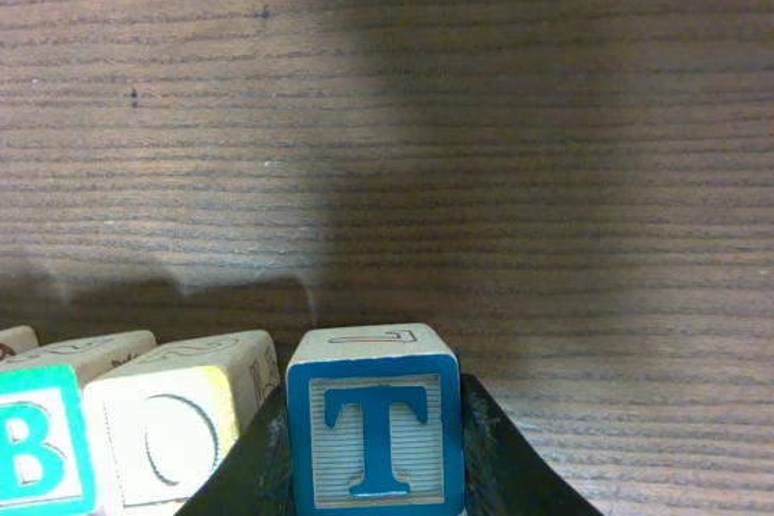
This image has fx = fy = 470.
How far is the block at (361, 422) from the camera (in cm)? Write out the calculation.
Actual size ≈ 2.9 cm
Endpoints: (290, 426), (459, 417)
Size in pixels = √((459 − 290)² + (426 − 417)²) = 169 px
Depth = focal length × actual size / size in pixels = 470 × 2.9 / 169 = 8.1 cm
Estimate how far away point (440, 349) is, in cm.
8.4
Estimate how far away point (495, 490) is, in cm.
6.8
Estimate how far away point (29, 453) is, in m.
0.090
